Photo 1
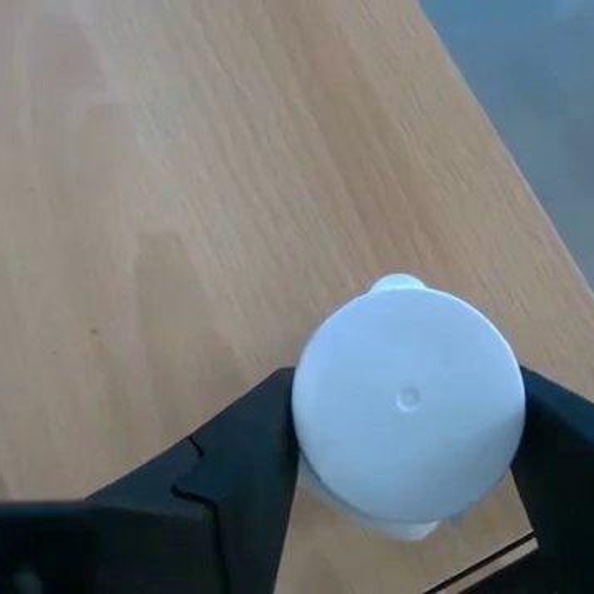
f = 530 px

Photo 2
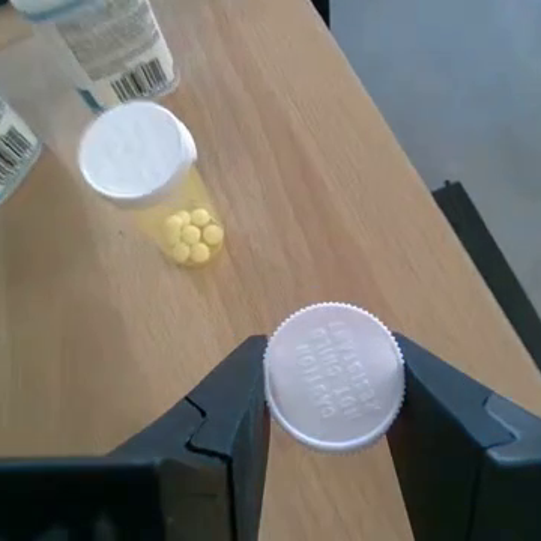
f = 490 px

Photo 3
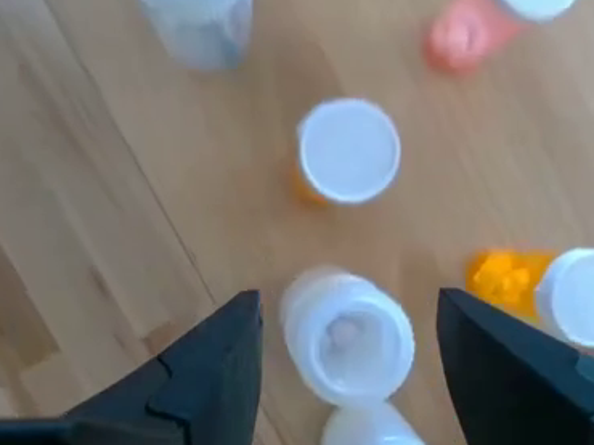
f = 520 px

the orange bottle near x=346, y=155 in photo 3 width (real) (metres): 0.026
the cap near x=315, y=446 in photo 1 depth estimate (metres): 0.086
